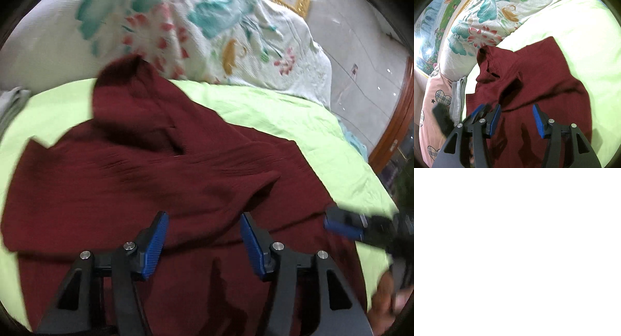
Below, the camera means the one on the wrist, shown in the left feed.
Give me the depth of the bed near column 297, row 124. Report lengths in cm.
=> ~38.2 cm
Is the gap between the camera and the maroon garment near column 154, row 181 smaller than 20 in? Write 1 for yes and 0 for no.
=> 1
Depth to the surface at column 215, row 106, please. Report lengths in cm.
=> ~32.5 cm
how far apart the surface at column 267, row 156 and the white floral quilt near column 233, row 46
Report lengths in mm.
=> ~384 mm
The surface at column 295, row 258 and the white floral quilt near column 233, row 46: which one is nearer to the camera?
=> the surface at column 295, row 258
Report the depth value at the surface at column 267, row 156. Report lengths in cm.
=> ~22.5 cm
